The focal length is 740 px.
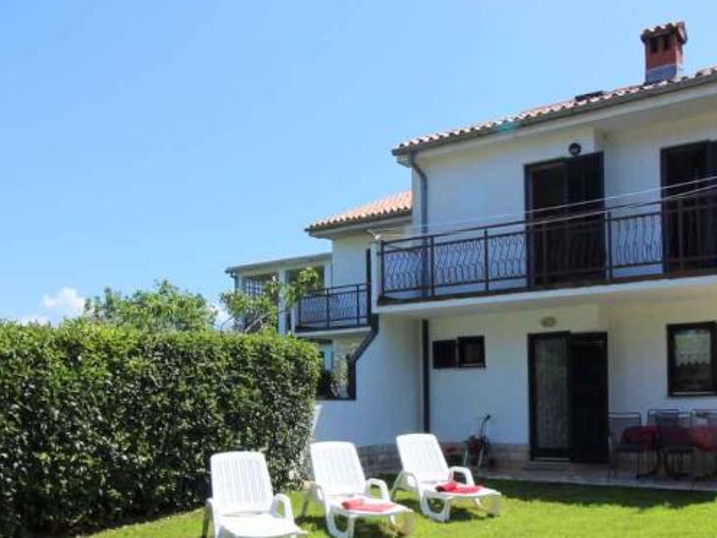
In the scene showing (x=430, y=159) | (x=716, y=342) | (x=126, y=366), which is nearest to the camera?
(x=126, y=366)

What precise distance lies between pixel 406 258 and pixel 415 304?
1.40 meters

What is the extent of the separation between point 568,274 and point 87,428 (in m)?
9.29

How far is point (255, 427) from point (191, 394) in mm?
1448

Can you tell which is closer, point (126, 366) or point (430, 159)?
point (126, 366)

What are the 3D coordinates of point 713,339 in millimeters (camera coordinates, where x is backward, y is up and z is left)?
(-13756, -1351, -6855)

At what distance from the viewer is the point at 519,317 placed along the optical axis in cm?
1594

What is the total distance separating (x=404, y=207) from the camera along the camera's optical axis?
2134 centimetres

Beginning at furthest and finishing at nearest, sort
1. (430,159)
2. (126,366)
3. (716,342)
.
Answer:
(430,159) → (716,342) → (126,366)

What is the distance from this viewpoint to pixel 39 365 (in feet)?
30.6

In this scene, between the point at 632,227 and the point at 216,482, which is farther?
the point at 632,227

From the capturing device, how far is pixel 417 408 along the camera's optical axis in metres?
16.9

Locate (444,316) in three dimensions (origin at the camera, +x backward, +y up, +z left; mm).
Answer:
(-16803, -1100, -2000)

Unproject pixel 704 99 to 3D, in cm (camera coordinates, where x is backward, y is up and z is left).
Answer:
(-1339, 305, -629)

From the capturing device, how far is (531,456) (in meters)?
15.3

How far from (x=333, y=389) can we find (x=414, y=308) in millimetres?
2656

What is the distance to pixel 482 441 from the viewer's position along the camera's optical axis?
15413 millimetres

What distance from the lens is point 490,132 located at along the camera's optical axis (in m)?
16.0

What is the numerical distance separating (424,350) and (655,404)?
17.5 feet

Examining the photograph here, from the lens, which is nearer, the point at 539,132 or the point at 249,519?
the point at 249,519

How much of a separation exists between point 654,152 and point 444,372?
6474 mm

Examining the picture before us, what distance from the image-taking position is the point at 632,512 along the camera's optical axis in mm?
9864

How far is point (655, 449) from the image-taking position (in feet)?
41.7
